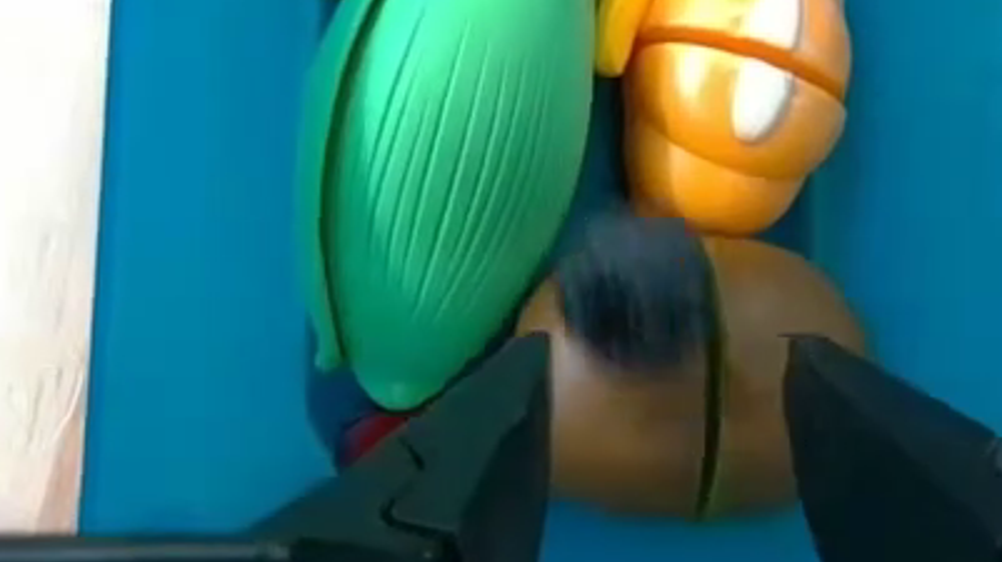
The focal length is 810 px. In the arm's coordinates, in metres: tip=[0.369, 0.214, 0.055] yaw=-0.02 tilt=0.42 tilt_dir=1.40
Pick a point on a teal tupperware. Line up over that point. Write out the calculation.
Teal tupperware: pixel (206, 278)
Where the gripper would land: (662, 361)
Gap right in the picture: about -0.069 m
Gap up in the picture: about 0.014 m
Picture right, in the arm's axes = (cos(yaw), sin(yaw)) = (cos(-0.02), sin(-0.02)) = (1.000, -0.020)
Picture up, in the arm's axes = (-sin(yaw), cos(yaw)) = (0.020, 1.000)
Move = gap right * picture right + gap up * picture up = -0.069 * (1.000, -0.020) + 0.014 * (0.020, 1.000) = (-0.069, 0.015) m
New position = tip + move = (0.369, 0.214) + (-0.069, 0.015) = (0.300, 0.229) m
Length of the move = sqrt((-0.069)^2 + 0.015^2) = 0.071 m
Lined up to begin with (within 0.02 m)? 0.071 >= 0.02, so no
